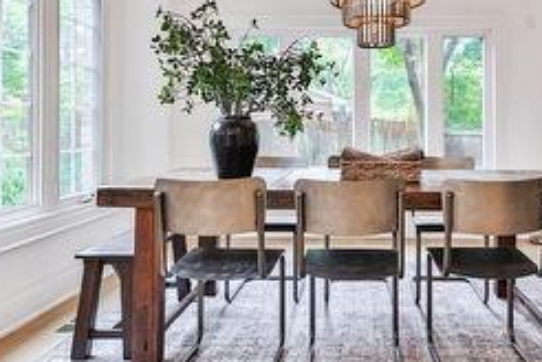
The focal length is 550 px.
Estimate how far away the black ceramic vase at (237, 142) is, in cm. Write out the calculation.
Opposite edges: (234, 114), (234, 179)
Actual span ≈ 31.6 cm
Apparent span = 179 − 114 = 65 px
Distance = focal length × actual span / apparent span = 550 × 31.6 / 65 = 267.4 cm
